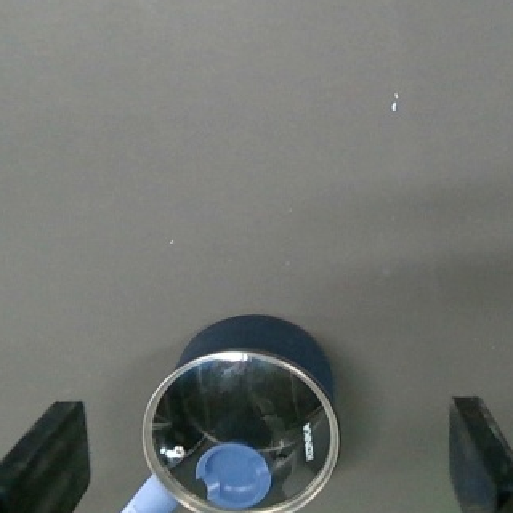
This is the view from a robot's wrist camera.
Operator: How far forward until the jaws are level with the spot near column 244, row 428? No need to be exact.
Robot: 38 cm
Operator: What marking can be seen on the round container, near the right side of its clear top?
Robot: There is a short line of white lettering.
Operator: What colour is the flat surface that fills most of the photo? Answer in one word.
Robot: Grey
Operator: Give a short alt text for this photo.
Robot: Dark round container with a clear lid
